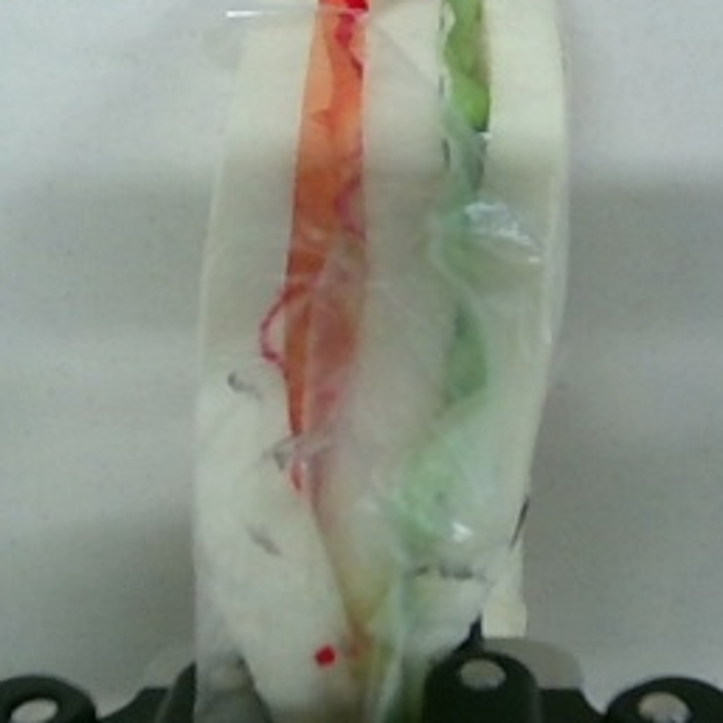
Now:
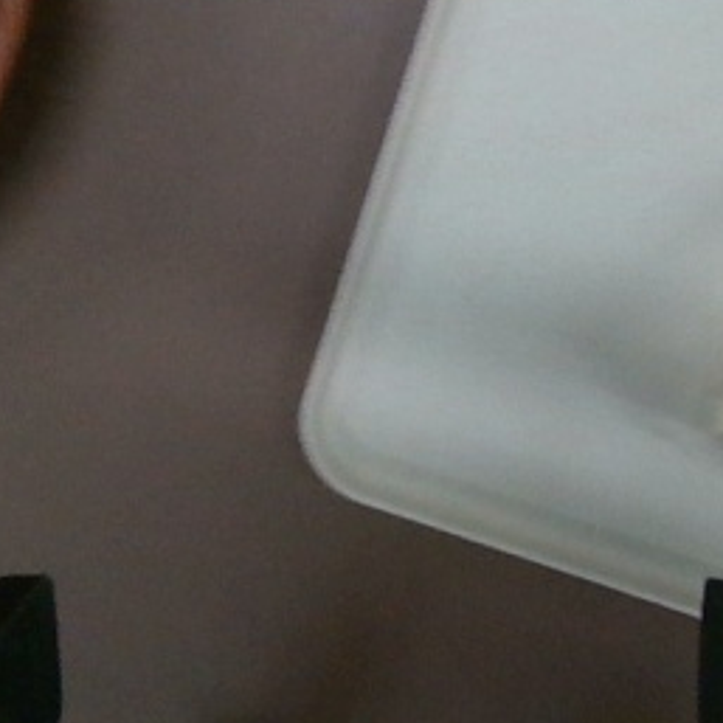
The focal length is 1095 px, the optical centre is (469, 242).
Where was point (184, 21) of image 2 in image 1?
out of view
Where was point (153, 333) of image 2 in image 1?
out of view
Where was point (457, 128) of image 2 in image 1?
out of view
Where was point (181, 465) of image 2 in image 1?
out of view
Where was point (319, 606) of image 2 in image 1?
out of view
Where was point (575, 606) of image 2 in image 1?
out of view
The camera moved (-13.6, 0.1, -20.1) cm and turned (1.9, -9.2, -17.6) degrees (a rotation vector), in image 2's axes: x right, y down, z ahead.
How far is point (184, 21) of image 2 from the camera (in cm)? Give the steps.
In image 1: out of view, so can't triangulate
Depth ≈ 41.8 cm
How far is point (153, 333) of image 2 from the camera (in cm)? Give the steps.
In image 1: out of view, so can't triangulate
Depth ≈ 43.9 cm
